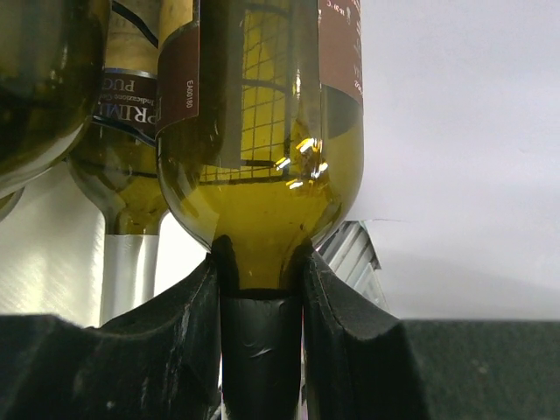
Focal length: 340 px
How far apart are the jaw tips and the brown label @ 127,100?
~10.1 centimeters
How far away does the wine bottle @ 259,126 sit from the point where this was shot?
~10.1 centimeters
